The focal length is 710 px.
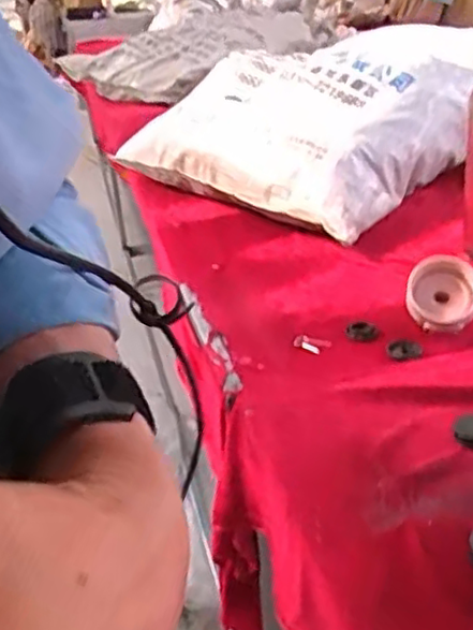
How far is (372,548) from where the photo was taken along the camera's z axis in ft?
1.541

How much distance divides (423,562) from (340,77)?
79.9cm

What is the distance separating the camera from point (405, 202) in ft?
3.504

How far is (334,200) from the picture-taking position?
94.0 centimetres

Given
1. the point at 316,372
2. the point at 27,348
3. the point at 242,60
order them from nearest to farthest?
the point at 27,348
the point at 316,372
the point at 242,60

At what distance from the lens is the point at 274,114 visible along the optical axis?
1024 mm

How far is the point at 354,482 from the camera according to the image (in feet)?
1.730

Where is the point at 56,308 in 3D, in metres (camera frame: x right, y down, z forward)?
(-0.063, -0.002, 0.245)

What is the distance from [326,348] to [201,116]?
550mm

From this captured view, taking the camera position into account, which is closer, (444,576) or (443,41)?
(444,576)

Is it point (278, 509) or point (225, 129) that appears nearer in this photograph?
point (278, 509)

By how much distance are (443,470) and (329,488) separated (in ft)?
0.282

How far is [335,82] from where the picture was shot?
105.0 cm

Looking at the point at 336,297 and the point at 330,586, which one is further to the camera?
the point at 336,297

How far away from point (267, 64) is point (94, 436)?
1.016m

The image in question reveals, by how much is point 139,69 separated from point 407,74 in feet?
4.425

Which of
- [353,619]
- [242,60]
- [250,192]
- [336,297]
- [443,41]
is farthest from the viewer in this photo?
[443,41]

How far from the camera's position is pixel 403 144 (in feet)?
3.296

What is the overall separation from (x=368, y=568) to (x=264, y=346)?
31.5 centimetres

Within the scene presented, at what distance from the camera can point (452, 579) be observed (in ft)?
1.436

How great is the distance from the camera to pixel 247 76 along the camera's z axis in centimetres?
109.7

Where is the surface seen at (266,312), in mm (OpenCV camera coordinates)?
(34, -3, 800)

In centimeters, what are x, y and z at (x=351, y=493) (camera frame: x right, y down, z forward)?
(8.3, 12.8, 51.7)
